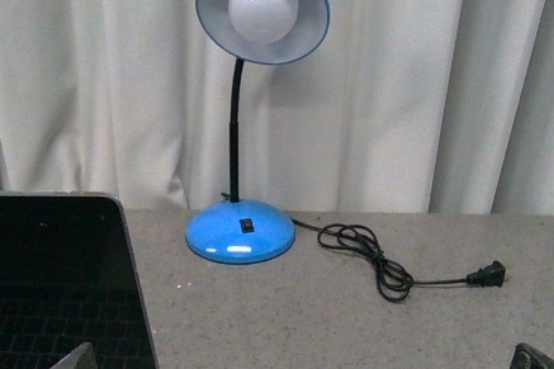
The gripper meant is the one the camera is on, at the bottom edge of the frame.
wrist view, how much up or down to line the jaws with the blue lamp, in metres? Round it.

Go 0.03 m up.

How far from the camera would you say the blue lamp is, in metres? Round it.

Around 0.41 m.

